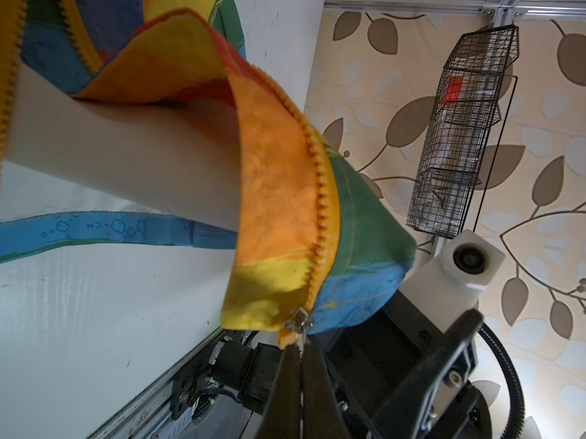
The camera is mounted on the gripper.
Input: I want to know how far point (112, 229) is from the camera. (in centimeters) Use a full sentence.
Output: Point (112, 229) is at a depth of 21.6 cm.
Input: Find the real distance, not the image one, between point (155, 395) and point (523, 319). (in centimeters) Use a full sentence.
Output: The 3D distance between point (155, 395) and point (523, 319) comes to 76.4 cm.
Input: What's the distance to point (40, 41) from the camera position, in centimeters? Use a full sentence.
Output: The depth at point (40, 41) is 14.0 cm.
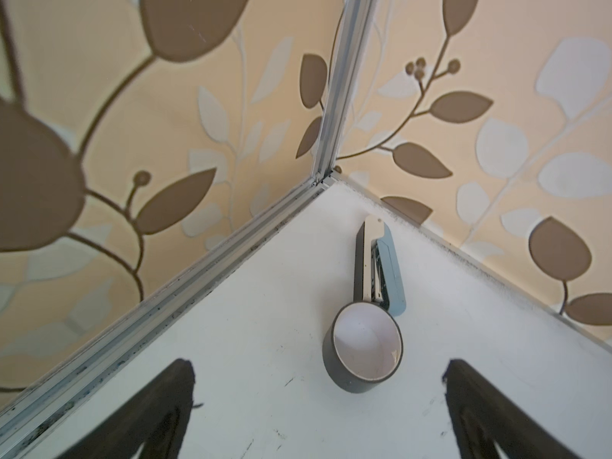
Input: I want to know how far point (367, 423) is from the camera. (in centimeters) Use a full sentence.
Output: Point (367, 423) is at a depth of 27.7 cm.
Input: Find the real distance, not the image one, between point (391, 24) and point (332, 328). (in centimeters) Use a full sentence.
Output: The 3D distance between point (391, 24) and point (332, 328) comes to 41.6 cm.
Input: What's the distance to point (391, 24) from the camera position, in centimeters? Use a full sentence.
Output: The depth at point (391, 24) is 37.9 cm.
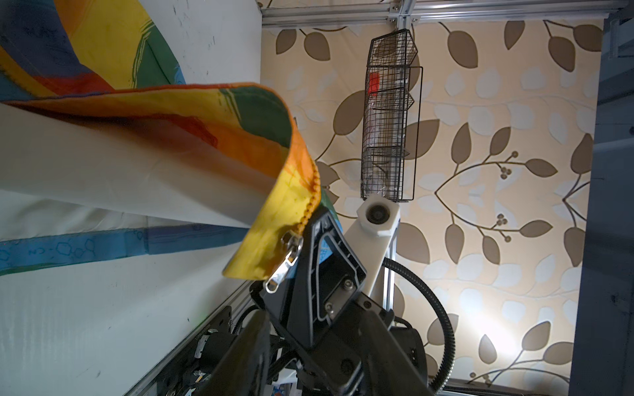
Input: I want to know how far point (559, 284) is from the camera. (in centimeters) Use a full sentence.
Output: Point (559, 284) is at a depth of 62.2 cm.
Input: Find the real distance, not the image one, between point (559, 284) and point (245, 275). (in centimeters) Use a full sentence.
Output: The 3D distance between point (559, 284) and point (245, 275) comes to 90.4 cm.
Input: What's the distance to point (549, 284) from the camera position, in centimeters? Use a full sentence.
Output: The depth at point (549, 284) is 62.5 cm.
